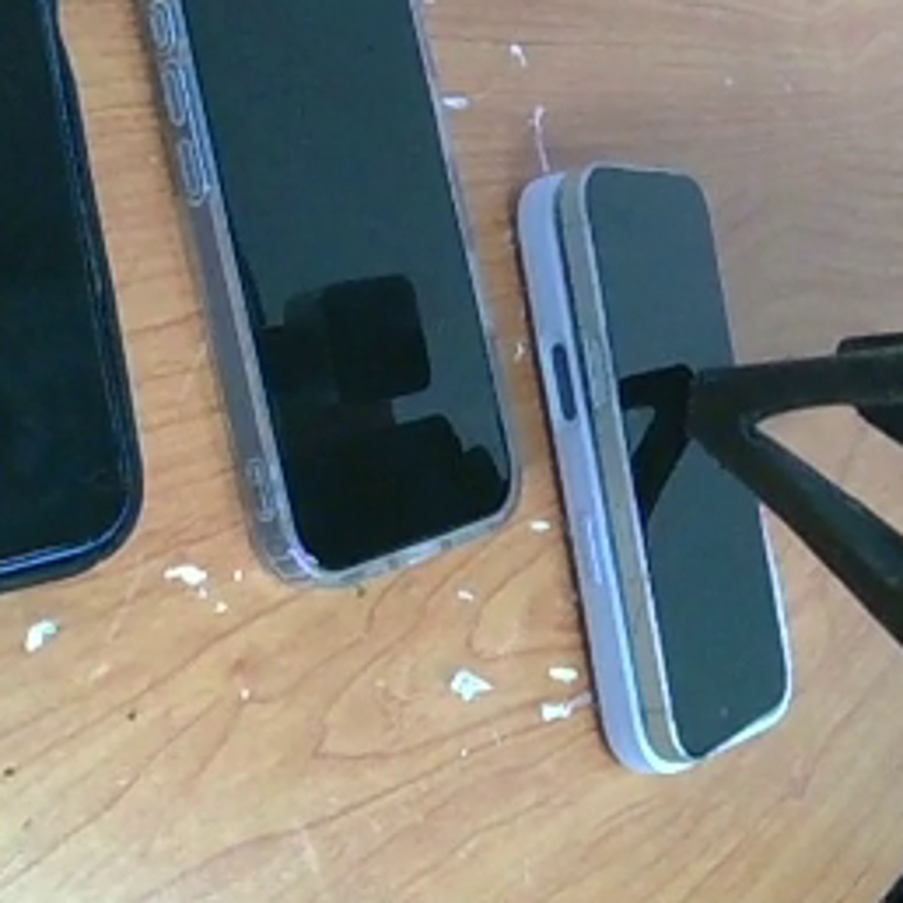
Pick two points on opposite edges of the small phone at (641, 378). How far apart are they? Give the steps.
Real size ≈ 15.0 cm
Opposite edges: (603, 164), (708, 754)
Size in pixels = √((708 - 603)² + (754 - 164)²) = 599 px
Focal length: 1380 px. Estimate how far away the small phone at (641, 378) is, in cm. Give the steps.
Depth = focal length · real size / size in pixels = 1380 · 15.0 / 599 = 34.6 cm
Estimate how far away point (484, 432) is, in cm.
31.0
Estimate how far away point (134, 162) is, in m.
0.267
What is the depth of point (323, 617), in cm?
27.9
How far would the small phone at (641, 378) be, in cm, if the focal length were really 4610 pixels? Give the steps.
Depth = focal length · real size / size in pixels = 4610 · 15.0 / 599 = 115.4 cm
